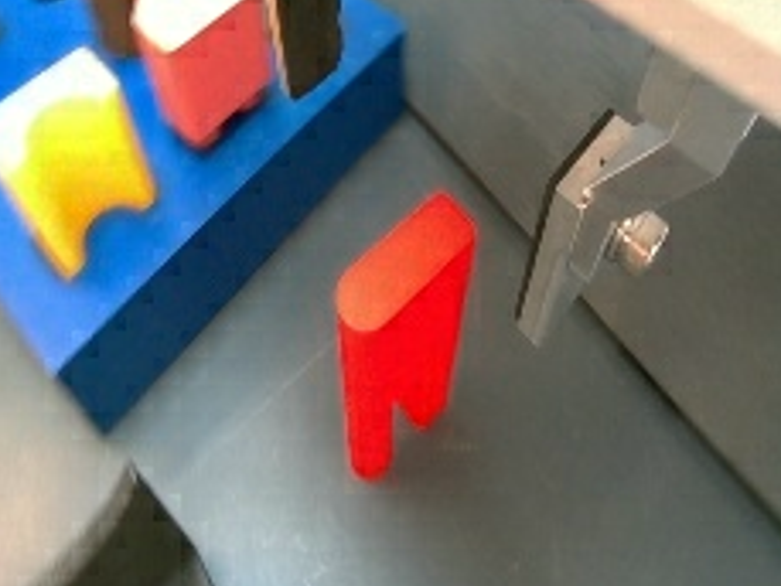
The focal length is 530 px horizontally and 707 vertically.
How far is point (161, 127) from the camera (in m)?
0.273
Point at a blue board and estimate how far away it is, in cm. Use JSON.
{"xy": [148, 284], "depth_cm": 23.4}
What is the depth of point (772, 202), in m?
0.234
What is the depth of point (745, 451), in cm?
24.1
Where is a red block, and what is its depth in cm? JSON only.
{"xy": [400, 304], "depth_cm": 16.9}
